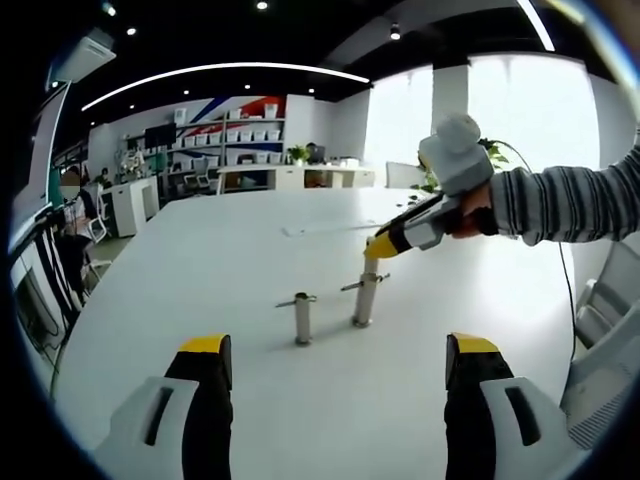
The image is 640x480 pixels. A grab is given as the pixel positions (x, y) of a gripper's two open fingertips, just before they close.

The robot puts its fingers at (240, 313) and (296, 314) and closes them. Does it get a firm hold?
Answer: No

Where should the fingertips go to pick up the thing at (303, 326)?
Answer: [[287, 334], [313, 304]]

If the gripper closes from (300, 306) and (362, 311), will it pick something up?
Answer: No

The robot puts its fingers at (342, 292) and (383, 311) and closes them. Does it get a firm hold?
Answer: Yes

